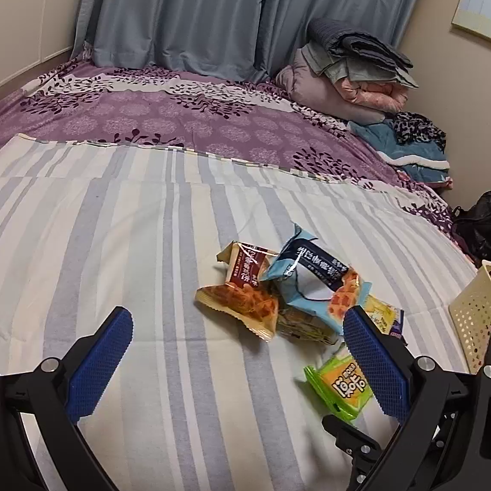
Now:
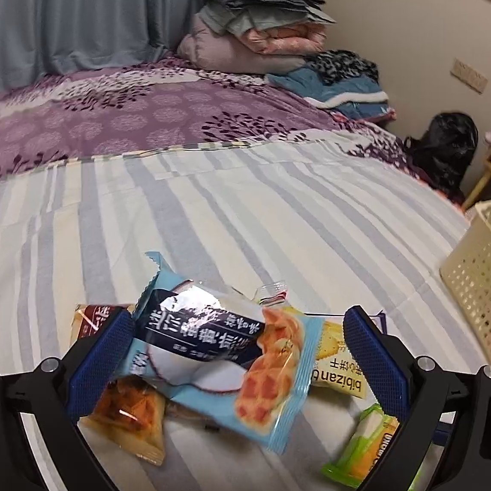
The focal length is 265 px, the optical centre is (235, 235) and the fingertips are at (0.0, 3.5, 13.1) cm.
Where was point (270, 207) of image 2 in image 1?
[342, 228]
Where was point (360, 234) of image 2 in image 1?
[398, 263]
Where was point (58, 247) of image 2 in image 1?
[195, 208]
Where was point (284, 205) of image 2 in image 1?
[352, 230]
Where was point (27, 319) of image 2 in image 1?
[170, 245]
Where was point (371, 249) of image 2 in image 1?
[403, 274]
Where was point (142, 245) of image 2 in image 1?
[260, 226]
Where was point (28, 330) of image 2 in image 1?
[171, 253]
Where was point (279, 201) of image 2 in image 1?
[349, 226]
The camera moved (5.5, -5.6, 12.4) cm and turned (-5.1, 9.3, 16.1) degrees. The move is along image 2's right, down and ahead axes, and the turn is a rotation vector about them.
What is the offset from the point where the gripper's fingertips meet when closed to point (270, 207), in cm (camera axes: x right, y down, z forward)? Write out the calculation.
Match in image 1: (342, 228)
Lens distortion: too large to triangulate
Depth: about 31.6 cm
Right of the camera = (x - centre x) * depth / focal length = (270 - 235) * 31.6 / 265 = 4.2 cm
Down from the camera = (y - centre y) * depth / focal length = (207 - 235) * 31.6 / 265 = -3.3 cm
Offset = (right, down, depth) - fingertips = (4.2, -3.3, 31.6) - (0.0, 3.5, 13.1) = (4.2, -6.8, 18.5) cm
Between the fingers? no
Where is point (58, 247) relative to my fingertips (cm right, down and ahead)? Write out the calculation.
Match in image 1: (195, 208)
Lens distortion: too large to triangulate
Depth: about 22.4 cm
Right of the camera: about -17.9 cm
Down from the camera: about 1.2 cm
Offset = (right, down, depth) - fingertips = (-17.9, 1.2, 22.4) - (0.0, 3.5, 13.1) = (-17.9, -2.3, 9.3) cm
Between the fingers? no
